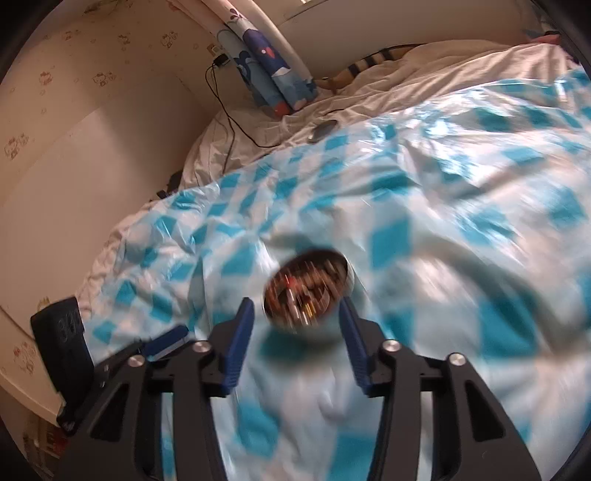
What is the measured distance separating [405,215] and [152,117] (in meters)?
1.108

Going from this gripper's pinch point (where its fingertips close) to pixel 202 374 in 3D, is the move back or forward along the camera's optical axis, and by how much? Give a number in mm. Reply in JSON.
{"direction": "back", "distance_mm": 62}

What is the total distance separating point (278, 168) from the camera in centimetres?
56.4

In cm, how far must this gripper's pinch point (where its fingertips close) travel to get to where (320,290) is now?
9.2

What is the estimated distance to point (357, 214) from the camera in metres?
0.294

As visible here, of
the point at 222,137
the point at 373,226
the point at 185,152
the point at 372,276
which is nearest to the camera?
the point at 372,276

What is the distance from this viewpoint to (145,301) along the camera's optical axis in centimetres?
40.0

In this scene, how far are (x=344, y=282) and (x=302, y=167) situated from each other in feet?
1.159

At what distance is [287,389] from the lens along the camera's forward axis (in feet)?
0.601

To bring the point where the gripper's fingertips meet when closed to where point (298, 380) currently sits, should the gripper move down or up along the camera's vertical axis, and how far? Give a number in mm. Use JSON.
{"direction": "down", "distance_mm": 86}

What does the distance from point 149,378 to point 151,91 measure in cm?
125.5

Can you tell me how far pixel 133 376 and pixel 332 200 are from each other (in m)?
0.320

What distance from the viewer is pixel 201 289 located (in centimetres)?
35.4

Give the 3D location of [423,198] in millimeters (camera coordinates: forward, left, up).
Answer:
(255, -162, 64)

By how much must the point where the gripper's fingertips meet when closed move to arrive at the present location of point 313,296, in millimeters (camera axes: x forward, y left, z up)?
(87, -15, -10)

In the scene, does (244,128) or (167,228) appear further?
(244,128)

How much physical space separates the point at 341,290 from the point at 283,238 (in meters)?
0.155

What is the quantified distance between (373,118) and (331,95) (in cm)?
32.4

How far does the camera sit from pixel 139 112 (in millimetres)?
709

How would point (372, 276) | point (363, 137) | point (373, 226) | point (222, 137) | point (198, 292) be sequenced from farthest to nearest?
point (222, 137)
point (363, 137)
point (198, 292)
point (373, 226)
point (372, 276)

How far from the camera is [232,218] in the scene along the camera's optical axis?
532mm

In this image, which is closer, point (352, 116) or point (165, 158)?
point (352, 116)

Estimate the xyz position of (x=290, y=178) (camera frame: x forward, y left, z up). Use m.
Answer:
(0.487, 0.013, 0.155)

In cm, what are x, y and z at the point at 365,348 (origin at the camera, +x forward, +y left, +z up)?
(8.0, -2.7, -3.9)

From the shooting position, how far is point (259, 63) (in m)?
0.600

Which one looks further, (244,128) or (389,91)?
(244,128)

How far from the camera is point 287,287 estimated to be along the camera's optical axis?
23.4 cm
